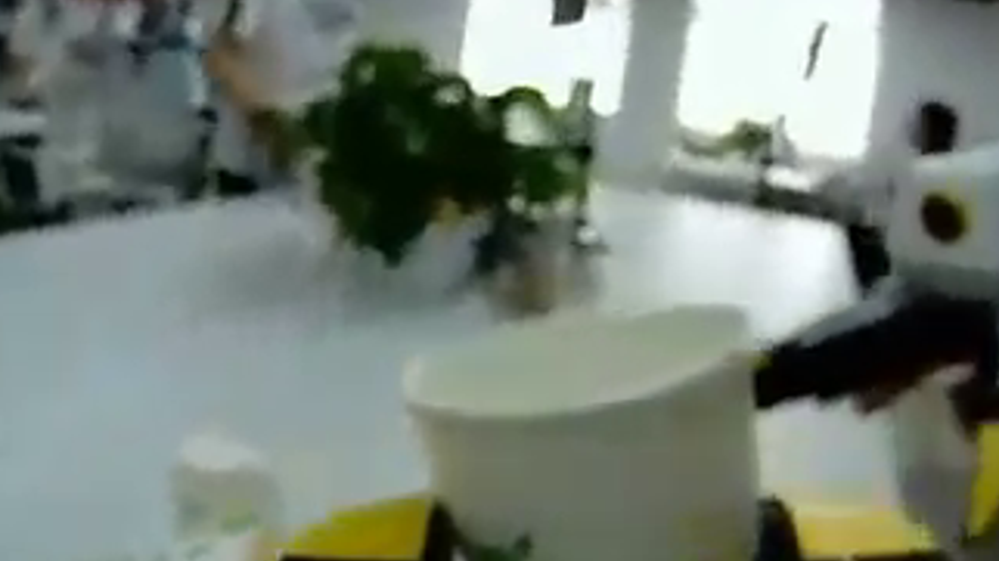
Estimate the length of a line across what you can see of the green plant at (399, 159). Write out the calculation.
True span ≈ 29.6 cm
Edges: (321, 201), (533, 90)
Span in pixels = sqrt((533 - 321)^2 + (201 - 90)^2) = 239 px
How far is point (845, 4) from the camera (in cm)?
500.3
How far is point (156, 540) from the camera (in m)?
0.291
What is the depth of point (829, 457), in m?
0.520
